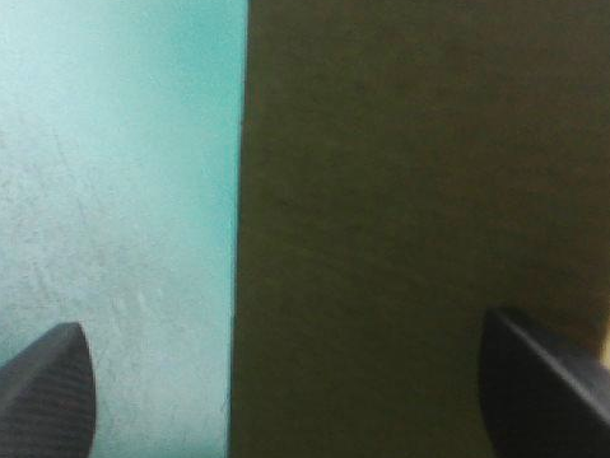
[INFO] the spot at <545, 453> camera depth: 9.8 centimeters
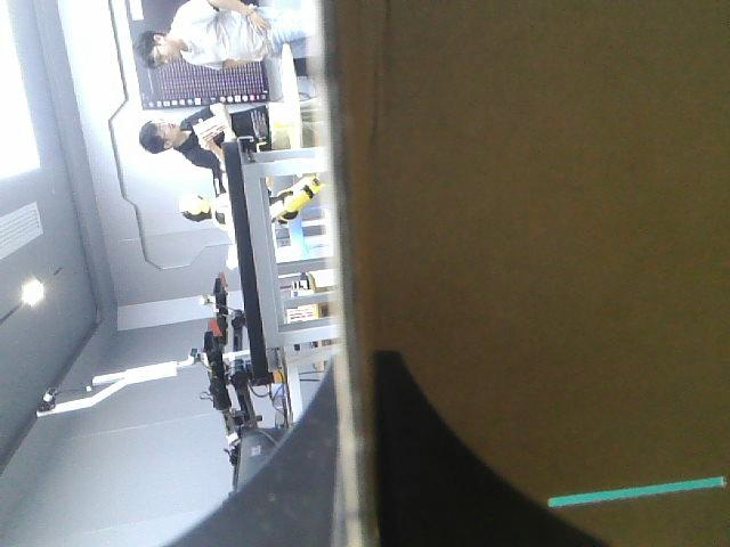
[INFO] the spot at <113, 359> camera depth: 433.2 centimeters
